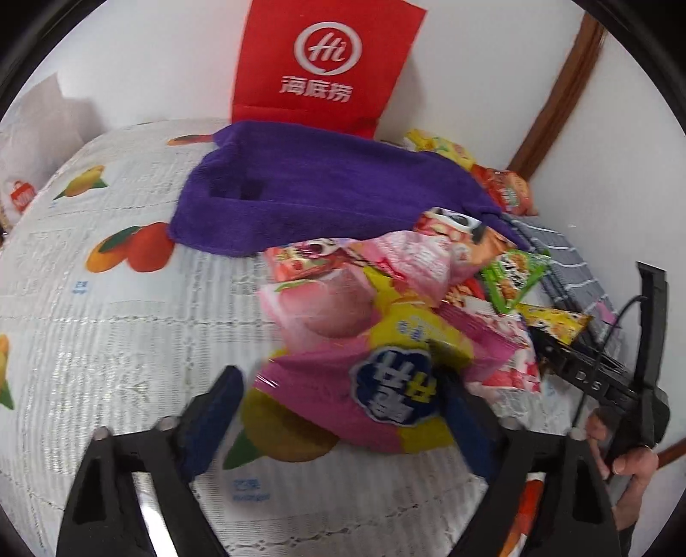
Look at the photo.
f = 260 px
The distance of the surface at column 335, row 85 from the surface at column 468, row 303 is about 0.324 metres.
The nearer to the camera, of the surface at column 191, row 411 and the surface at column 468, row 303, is the surface at column 191, row 411.
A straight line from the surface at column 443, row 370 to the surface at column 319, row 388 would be 0.051 metres long.
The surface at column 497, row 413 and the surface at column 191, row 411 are 0.182 metres apart.
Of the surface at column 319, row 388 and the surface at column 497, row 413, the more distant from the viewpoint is the surface at column 497, row 413.
